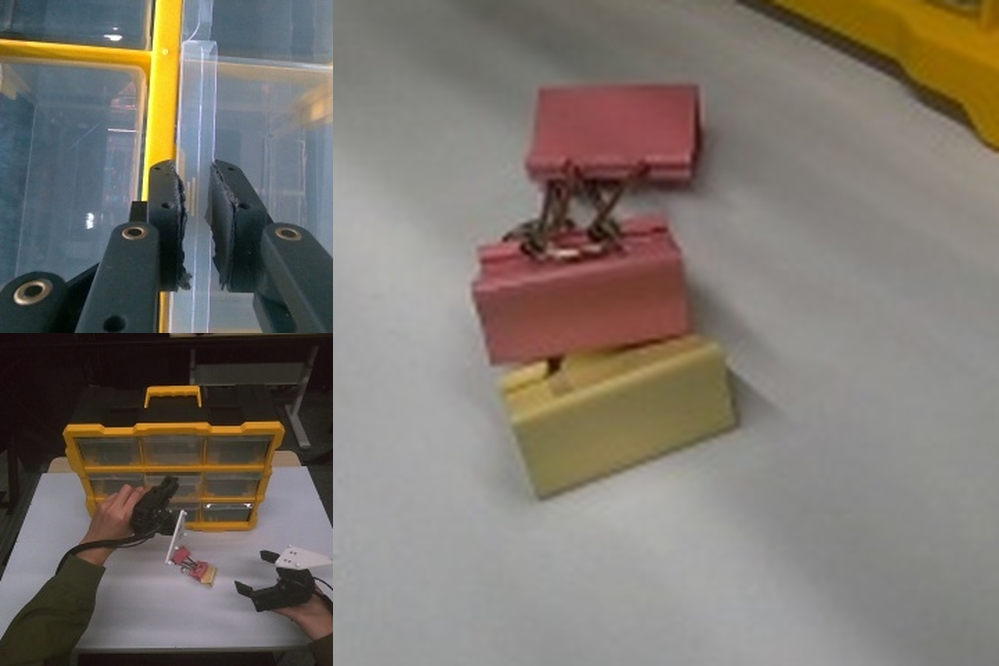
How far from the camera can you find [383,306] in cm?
23.1

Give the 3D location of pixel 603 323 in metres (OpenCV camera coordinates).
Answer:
(-0.012, -0.002, 0.196)

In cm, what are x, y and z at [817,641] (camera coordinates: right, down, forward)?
(2.5, 5.1, 16.3)

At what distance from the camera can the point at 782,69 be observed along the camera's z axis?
0.282 metres

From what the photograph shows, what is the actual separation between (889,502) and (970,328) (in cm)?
4.8

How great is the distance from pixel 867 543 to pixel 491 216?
130 millimetres

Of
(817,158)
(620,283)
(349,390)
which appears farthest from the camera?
(817,158)

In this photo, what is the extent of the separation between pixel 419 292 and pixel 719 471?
89mm

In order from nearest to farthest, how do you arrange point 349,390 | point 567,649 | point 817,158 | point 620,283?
point 567,649 → point 620,283 → point 349,390 → point 817,158

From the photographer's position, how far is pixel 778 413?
0.644 ft

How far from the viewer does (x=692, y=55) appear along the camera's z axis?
293 mm

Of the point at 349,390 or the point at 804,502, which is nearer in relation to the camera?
the point at 804,502

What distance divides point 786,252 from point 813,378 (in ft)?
0.127

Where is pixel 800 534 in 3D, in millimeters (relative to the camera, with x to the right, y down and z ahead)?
(24, 36, 177)

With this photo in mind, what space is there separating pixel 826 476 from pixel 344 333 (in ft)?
0.381

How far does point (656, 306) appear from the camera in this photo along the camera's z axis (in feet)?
0.640

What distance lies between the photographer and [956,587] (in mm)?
166

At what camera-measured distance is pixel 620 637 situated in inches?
6.59

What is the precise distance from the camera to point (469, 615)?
0.174m

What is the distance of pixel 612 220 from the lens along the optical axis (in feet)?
0.686

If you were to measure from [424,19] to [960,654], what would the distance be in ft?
0.871

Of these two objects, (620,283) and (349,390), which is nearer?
(620,283)
